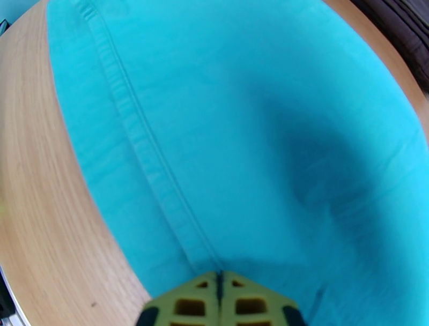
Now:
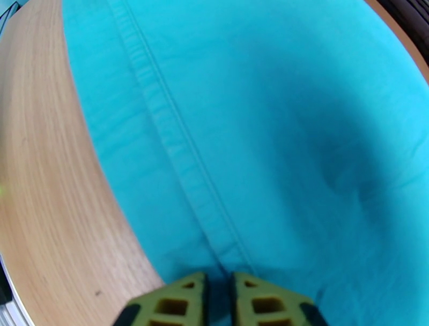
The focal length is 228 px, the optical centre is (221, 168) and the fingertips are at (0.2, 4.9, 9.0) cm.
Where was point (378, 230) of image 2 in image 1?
[353, 239]
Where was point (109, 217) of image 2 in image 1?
[99, 237]
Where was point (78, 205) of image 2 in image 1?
[71, 226]
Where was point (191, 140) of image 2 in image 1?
[168, 168]
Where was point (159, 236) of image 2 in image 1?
[144, 254]
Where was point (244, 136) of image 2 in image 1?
[216, 161]
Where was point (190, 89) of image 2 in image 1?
[166, 119]
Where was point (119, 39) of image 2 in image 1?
[101, 68]
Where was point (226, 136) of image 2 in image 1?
[199, 162]
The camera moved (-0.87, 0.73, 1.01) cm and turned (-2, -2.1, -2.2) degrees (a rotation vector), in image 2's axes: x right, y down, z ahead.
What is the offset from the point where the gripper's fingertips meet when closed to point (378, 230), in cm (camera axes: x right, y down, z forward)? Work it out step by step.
Same point in image 1: (353, 239)
Lens distortion: too large to triangulate
Estimated depth ≈ 9.7 cm
Right of the camera ≈ 8.6 cm
Down from the camera ≈ 3.4 cm
From the fingertips = (right, down, depth) - fingertips = (8.6, 3.4, 9.7) - (0.2, 4.9, 9.0) = (8.4, -1.5, 0.7) cm
Would the fingertips close on that exact spot? no
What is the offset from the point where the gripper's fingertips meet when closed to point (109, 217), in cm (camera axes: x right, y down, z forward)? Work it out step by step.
Same point in image 1: (99, 237)
Lens distortion: small
Without the rotation = (99, 237) rotated by (2, 2.1, 2.2) degrees = (108, 223)
Parallax in y = 223 - 217 = 6 px, too small to triangulate
Estimated depth ≈ 9.7 cm
Right of the camera ≈ -5.4 cm
Down from the camera ≈ 2.4 cm
From the fingertips = (right, down, depth) - fingertips = (-5.4, 2.4, 9.7) - (0.2, 4.9, 9.0) = (-5.6, -2.5, 0.7) cm
Would the fingertips close on that exact spot? no
